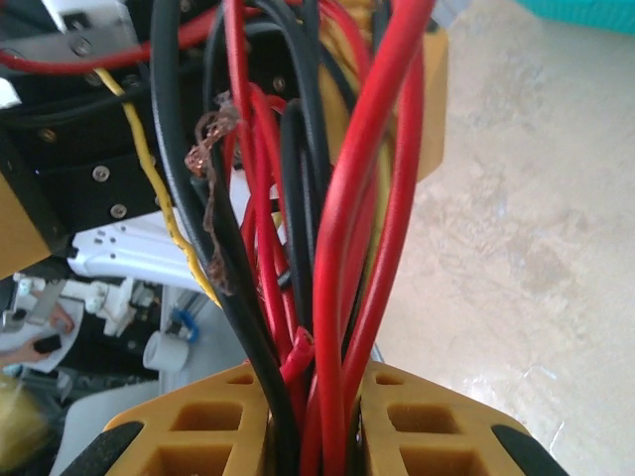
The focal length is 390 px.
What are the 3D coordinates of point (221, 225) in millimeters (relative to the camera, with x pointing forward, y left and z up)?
(65, 15, 2)

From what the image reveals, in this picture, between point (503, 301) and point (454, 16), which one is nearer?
point (503, 301)

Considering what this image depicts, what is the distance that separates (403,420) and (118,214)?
0.410 feet

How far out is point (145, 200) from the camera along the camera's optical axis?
0.148 meters

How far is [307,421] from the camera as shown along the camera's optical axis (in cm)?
6.9

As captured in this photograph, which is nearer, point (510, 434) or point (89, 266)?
point (510, 434)

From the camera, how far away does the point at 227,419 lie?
0.237 ft

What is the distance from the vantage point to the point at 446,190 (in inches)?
19.41

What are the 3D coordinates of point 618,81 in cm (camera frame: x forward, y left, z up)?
(38.1, -29.8, 15.1)

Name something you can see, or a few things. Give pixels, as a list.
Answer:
- cables (336, 249)

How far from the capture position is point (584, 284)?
0.335 meters

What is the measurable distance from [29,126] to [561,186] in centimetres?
42.4

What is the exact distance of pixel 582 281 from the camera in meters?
0.337

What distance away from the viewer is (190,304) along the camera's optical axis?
93.2cm

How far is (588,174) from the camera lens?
0.368 meters

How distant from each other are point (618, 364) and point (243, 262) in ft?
1.144

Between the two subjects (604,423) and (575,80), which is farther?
(575,80)

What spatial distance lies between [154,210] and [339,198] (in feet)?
0.380
